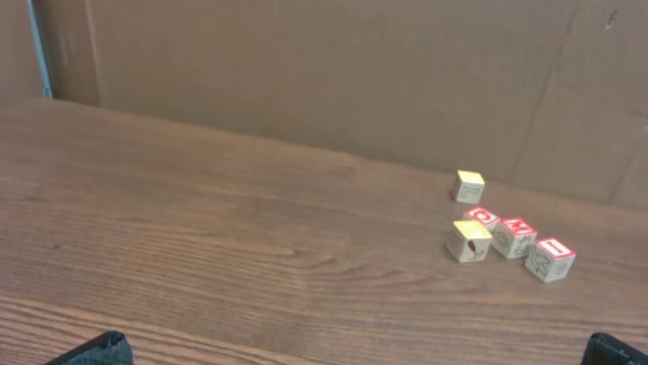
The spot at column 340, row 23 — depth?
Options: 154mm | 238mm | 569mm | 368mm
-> 569mm
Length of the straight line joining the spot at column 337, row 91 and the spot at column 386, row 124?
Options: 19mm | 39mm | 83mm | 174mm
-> 83mm
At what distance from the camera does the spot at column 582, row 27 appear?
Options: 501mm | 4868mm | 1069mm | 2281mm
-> 501mm
